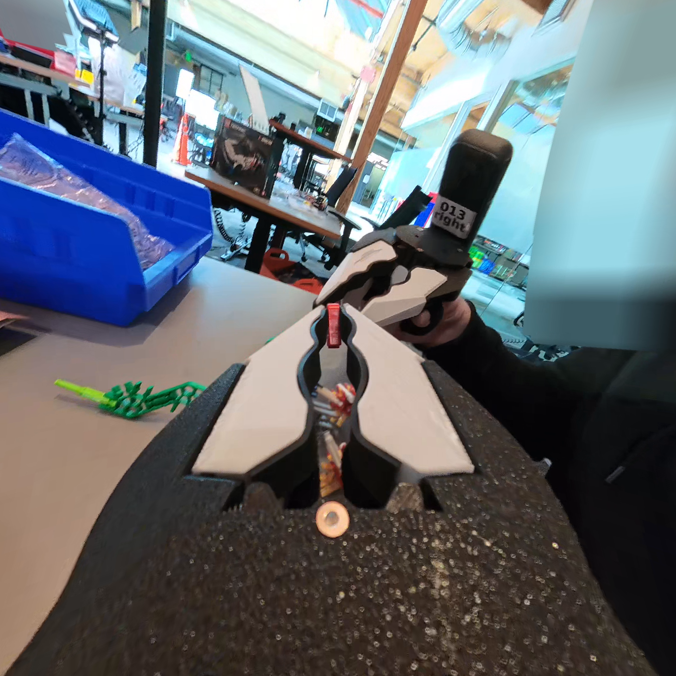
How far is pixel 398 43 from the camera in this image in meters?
2.865

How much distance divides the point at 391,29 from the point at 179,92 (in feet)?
10.702

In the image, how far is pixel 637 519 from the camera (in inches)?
8.37

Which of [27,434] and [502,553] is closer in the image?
[502,553]

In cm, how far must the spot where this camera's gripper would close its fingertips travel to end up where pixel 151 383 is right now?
16.8

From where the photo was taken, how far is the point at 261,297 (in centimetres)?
40.8

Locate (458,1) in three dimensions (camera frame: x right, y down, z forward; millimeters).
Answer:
(1156, -3214, 2712)

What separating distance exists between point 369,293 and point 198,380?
0.167 meters

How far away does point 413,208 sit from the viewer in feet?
5.903

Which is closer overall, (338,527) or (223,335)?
(338,527)

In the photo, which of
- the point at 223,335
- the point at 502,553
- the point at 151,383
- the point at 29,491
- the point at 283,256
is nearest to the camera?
the point at 502,553

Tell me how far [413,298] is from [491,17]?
16.823 feet

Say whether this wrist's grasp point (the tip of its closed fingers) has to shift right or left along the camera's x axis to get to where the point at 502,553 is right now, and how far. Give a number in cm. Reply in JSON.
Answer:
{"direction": "right", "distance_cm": 2.7}

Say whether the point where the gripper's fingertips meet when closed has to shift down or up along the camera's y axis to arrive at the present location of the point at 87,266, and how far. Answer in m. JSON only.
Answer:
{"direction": "up", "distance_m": 0.040}

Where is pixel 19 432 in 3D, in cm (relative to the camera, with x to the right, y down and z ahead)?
(-18.0, 5.4, 16.0)

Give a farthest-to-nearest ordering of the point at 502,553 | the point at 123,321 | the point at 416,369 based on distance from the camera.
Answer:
the point at 123,321 → the point at 416,369 → the point at 502,553

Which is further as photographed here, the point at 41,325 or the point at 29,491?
the point at 41,325

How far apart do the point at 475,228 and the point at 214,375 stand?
10.35 inches

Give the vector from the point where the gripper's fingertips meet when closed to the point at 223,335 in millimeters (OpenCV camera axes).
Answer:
(-123, 13, 152)

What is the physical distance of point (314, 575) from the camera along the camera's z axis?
0.146ft

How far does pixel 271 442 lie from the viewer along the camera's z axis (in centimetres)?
6.9

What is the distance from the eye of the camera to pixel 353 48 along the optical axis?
16.154ft

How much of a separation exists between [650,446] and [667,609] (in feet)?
0.345

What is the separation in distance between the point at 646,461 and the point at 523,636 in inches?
11.49

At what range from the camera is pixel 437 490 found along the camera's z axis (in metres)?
0.060

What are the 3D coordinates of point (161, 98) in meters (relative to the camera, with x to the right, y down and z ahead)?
(-0.631, -0.855, 1.014)

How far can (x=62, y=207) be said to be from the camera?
192 millimetres
